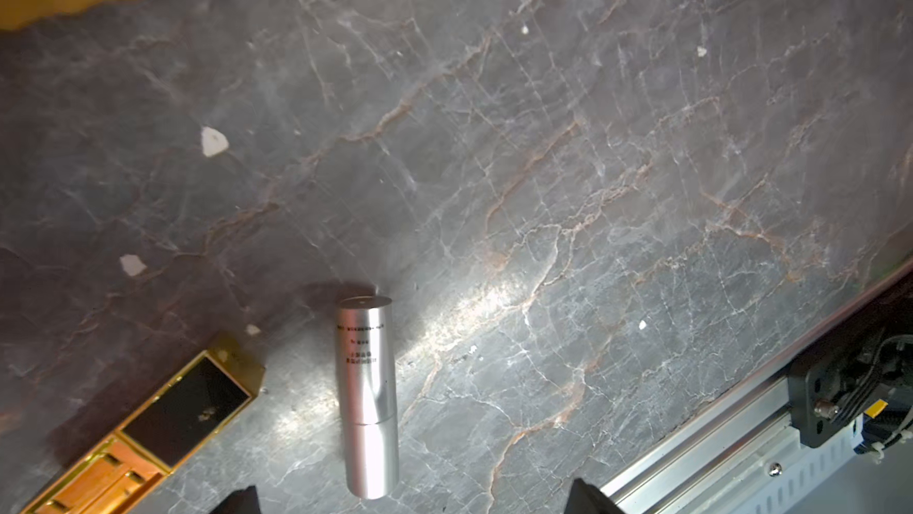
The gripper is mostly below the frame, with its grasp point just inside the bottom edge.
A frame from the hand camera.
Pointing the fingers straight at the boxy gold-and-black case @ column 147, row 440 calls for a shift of 0.087 m to the left and 0.000 m up.
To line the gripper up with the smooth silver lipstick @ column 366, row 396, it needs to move 0.018 m to the left.
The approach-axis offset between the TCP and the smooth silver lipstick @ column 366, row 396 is 0.045 m.
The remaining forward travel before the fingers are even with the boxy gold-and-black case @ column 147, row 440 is 0.021 m.
